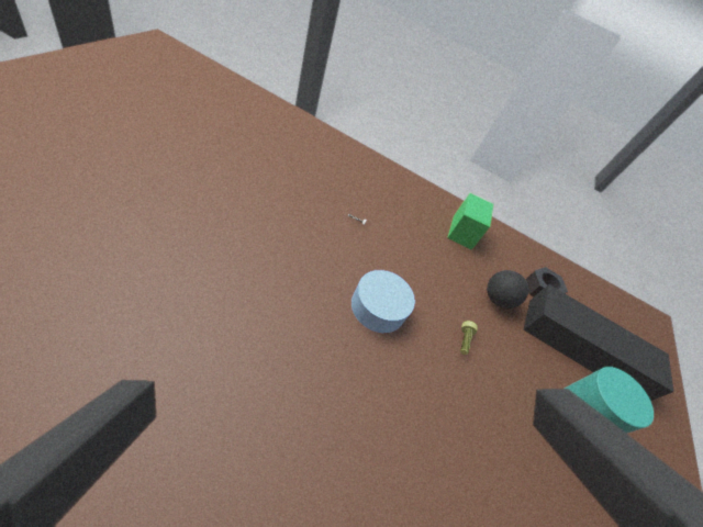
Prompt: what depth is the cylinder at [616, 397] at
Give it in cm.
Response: 28

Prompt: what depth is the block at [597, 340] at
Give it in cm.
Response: 37

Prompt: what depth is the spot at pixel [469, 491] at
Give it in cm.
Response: 28

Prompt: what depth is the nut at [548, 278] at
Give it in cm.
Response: 45

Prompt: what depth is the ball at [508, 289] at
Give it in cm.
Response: 38

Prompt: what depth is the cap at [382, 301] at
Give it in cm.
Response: 34

